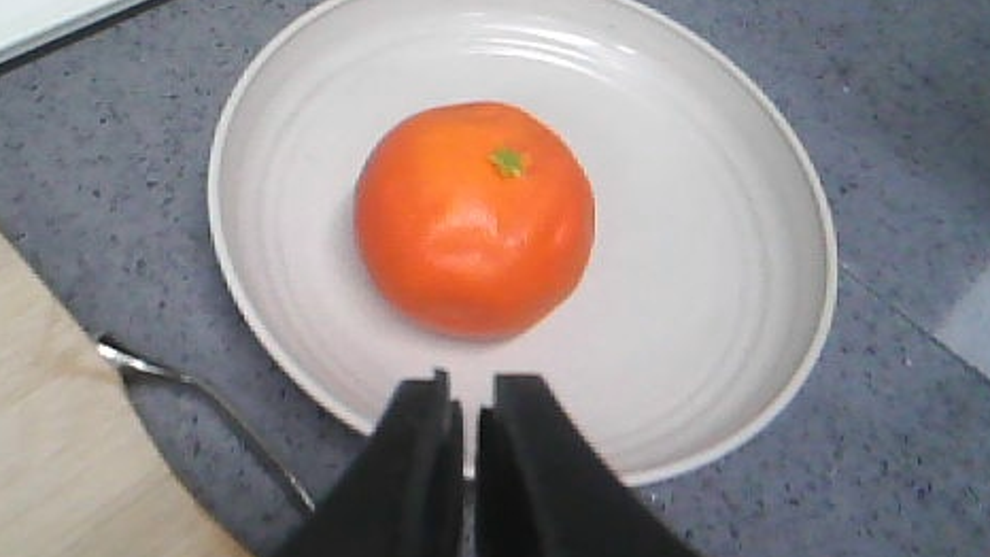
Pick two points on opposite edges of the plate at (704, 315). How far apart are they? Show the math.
Real size ~ 19.8 cm
Edges: (210, 153), (835, 280)
Apparent size = sqrt((835 - 210)**2 + (280 - 153)**2) = 638 px
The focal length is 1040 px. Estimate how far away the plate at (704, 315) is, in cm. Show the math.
Distance from the camera = focal length * real size / apparent size = 1040 * 19.8 / 638 = 32.3 cm
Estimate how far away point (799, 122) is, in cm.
40.6
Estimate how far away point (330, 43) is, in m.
0.362
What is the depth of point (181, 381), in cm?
29.6
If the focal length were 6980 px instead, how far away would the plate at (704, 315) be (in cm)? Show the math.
Distance from the camera = focal length * real size / apparent size = 6980 * 19.8 / 638 = 216.6 cm
